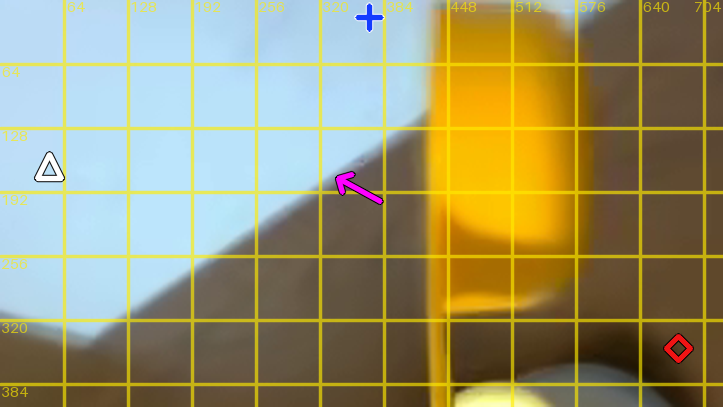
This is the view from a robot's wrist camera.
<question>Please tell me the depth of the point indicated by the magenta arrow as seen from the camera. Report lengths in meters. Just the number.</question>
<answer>0.715</answer>
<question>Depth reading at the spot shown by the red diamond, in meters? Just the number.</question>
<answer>0.378</answer>
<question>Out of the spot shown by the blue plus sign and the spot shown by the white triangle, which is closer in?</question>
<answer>spot shown by the blue plus sign</answer>
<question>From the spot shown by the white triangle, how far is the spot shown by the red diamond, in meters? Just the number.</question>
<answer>0.579</answer>
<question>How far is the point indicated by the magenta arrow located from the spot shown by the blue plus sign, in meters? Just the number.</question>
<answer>0.194</answer>
